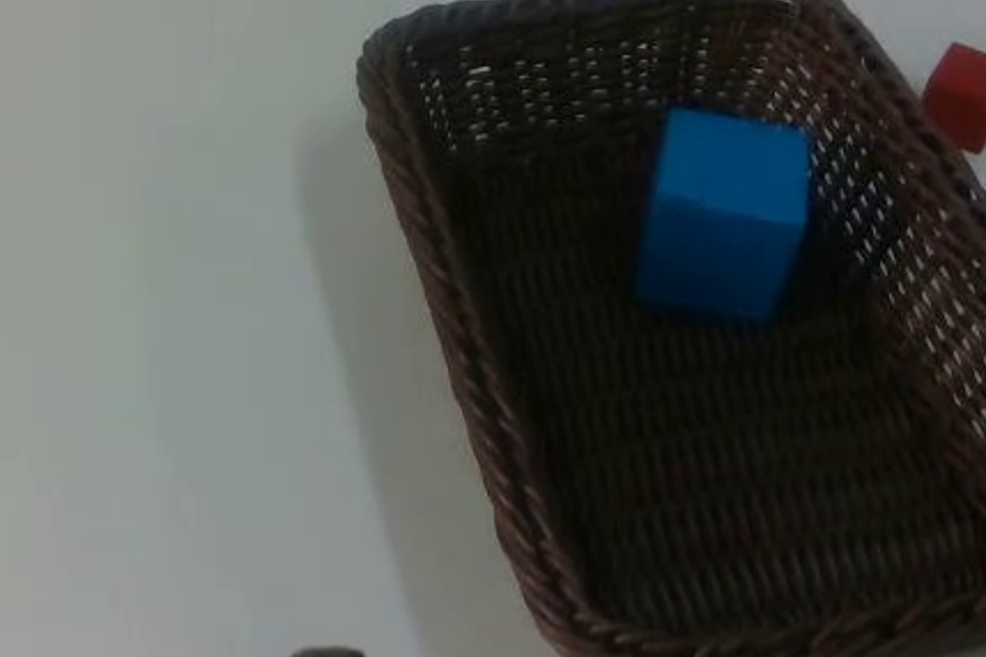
In terms of distance to the camera, which is greater: the basket or the small red block seen at x=968, y=90?
The small red block

Judging by the image, how wide do you think the small blue block seen at x=727, y=205 is, in centimeters?
5.0 cm

what is distance between the small blue block seen at x=727, y=205 and the small red block seen at x=968, y=90
Report lengths in centimeters.
16.5 cm

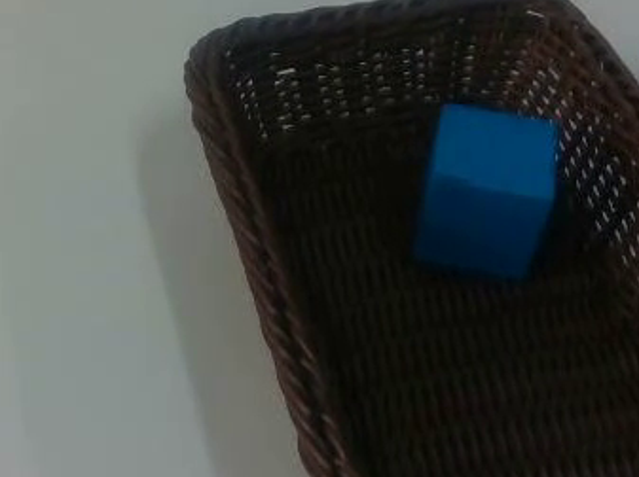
what is distance between the basket seen at x=596, y=413 and the small blue block seen at x=490, y=182
Report lengths in centimeters.
10.3 cm

